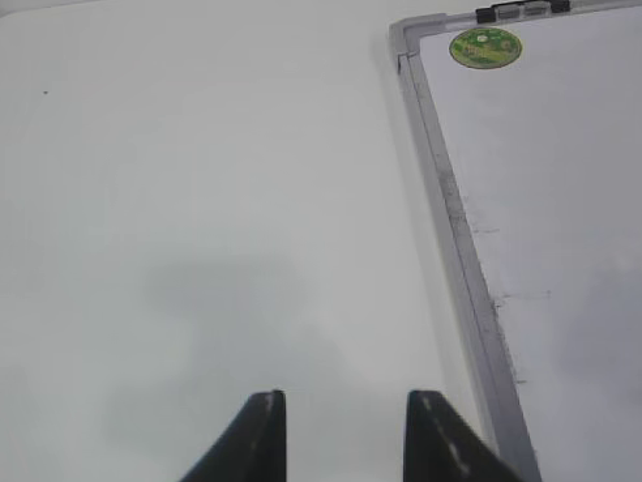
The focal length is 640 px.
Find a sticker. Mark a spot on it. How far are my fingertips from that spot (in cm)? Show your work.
Where the fingertips would meet: pixel (347, 458), depth ≈ 12.0 cm
Sticker: pixel (482, 48), depth ≈ 53.8 cm
Forward = object depth − fingertip depth = 53.8 − 12.0 = 41.8 cm
Right of the fingertips ≈ 12.2 cm
Down from the fingertips ≈ -21.9 cm
Distance = √(forward² + right² + down²) = √(41.8² + 12.2² + (-21.9)²) = 48.7 cm
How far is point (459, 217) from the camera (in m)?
0.425
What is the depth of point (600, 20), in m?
0.549
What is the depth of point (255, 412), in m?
0.106
